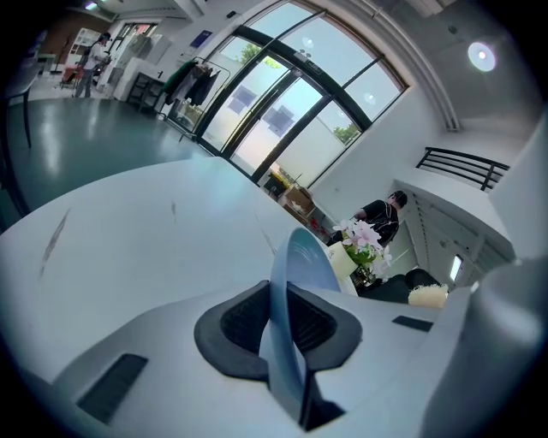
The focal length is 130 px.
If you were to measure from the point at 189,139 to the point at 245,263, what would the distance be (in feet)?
10.505

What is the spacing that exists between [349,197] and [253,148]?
219.1cm

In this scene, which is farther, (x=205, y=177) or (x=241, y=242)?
(x=205, y=177)

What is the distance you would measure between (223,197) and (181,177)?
0.095 meters

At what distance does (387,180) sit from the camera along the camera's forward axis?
2191 millimetres

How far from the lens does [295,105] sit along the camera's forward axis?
2.003 meters

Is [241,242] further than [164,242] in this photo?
Yes

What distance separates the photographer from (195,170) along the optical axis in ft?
0.844

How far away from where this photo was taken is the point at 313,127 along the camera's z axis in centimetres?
217.5

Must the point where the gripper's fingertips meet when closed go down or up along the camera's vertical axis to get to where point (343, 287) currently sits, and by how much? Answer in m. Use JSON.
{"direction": "down", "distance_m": 0.178}

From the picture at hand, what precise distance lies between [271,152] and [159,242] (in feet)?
8.732

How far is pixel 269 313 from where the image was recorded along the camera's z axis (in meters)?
0.096

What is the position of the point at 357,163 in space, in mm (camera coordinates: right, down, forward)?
(1598, -1063, 2140)

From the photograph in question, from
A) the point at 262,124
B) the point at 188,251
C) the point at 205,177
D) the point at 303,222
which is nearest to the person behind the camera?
the point at 188,251

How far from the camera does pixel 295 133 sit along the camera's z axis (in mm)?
2230

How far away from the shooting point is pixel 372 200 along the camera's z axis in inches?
94.77

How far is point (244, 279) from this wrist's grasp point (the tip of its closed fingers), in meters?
0.081

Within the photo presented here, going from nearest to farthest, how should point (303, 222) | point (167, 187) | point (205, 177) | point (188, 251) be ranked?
point (188, 251) < point (167, 187) < point (205, 177) < point (303, 222)

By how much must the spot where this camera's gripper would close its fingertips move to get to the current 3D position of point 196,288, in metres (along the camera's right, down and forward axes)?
(-0.089, 0.019, 0.003)

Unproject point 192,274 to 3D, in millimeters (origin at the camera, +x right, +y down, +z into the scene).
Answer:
(-90, 61, 120)

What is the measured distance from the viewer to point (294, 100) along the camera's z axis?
1958mm

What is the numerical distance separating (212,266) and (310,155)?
2.745 metres

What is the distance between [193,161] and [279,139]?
249.4 centimetres

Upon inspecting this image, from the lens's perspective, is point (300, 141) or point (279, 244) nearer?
point (279, 244)

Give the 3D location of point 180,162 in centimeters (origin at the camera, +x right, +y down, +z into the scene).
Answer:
(-20.6, -12.2, 23.2)

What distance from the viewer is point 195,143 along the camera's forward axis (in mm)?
2280

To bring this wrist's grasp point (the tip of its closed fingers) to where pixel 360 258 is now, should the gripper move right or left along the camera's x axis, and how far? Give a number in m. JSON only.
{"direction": "right", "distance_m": 0.257}
